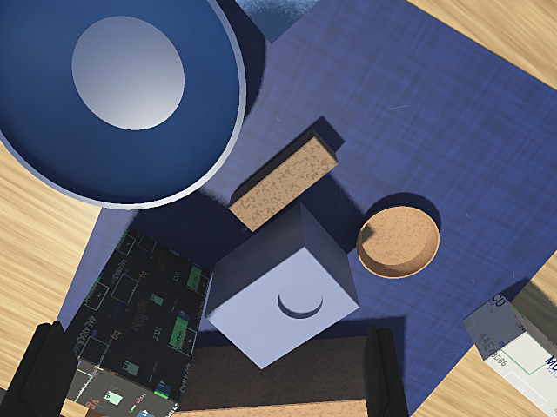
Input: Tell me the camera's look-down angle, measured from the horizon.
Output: 65°
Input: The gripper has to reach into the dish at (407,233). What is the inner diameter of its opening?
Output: 6 centimetres
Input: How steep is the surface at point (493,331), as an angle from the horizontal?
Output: 90°
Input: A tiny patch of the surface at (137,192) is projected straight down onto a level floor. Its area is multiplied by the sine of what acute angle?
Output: 35°
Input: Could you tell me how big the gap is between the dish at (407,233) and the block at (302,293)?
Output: 1 centimetre
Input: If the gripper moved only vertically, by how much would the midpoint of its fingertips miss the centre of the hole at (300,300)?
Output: 11 centimetres
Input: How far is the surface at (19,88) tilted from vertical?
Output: 48°
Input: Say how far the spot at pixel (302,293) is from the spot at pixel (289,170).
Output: 9 centimetres
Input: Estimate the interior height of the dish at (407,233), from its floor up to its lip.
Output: 1 centimetre
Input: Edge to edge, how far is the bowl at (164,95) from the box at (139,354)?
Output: 4 centimetres
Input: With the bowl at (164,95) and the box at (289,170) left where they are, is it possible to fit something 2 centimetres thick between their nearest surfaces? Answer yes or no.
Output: yes
